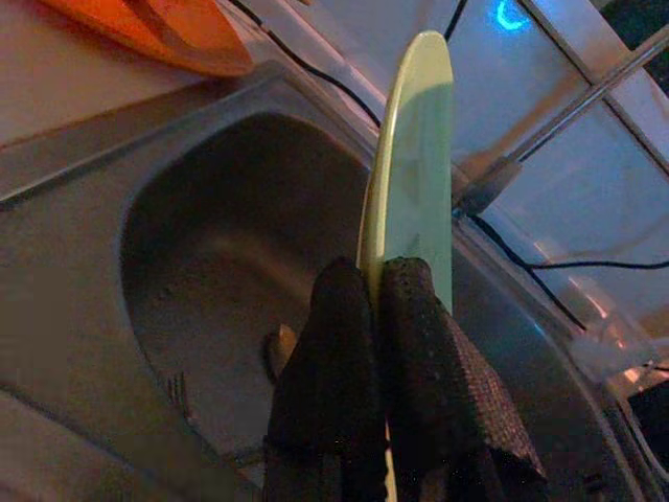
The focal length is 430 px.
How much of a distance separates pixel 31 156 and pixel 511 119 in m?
0.438

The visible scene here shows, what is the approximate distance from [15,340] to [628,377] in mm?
613

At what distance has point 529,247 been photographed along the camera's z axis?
21.13 inches

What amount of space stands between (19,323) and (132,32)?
0.644ft

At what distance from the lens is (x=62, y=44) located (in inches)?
8.57

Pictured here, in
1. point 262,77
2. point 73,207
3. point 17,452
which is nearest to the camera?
point 17,452

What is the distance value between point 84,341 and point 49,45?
165 mm

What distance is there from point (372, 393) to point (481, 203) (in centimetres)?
42.2

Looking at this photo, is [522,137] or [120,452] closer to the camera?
[120,452]

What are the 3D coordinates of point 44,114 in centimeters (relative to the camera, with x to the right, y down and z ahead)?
(-12.6, -6.1, 18.1)

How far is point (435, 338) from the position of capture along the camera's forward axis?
0.069m

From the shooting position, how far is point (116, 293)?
15.4 centimetres

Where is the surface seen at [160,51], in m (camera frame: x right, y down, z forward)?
(-0.107, -0.124, 0.256)

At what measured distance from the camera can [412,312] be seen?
0.076 m

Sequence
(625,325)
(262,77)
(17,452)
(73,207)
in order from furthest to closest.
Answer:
(625,325), (262,77), (73,207), (17,452)

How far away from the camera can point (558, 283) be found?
1.817 ft

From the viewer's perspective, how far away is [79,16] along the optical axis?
22.7 centimetres

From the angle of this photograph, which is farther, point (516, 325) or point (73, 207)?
point (516, 325)

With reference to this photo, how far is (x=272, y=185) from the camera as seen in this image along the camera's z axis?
1.319 feet

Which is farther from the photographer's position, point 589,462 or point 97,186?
point 589,462

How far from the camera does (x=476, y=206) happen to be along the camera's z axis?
17.91 inches

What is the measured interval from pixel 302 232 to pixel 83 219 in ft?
0.975

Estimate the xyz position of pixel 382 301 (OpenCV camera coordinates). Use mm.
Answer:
(9, 10, 84)
